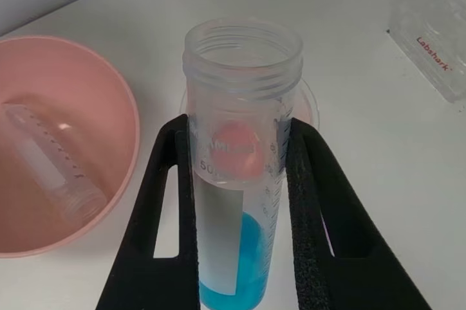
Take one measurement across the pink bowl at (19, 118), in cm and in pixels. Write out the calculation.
Physical size ≈ 14.8 cm
Opposite edges: (19, 37), (19, 255)
Size in the image = 255 − 37 = 218 px
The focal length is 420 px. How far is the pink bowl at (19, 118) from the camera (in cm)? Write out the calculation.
Depth = focal length × physical size ÷ size in the image = 420 × 14.8 ÷ 218 = 28.5 cm
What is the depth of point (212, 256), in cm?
13.5
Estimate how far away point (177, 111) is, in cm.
35.7
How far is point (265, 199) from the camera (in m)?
0.125
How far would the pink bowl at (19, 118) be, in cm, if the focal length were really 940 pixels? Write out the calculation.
Depth = focal length × physical size ÷ size in the image = 940 × 14.8 ÷ 218 = 63.8 cm
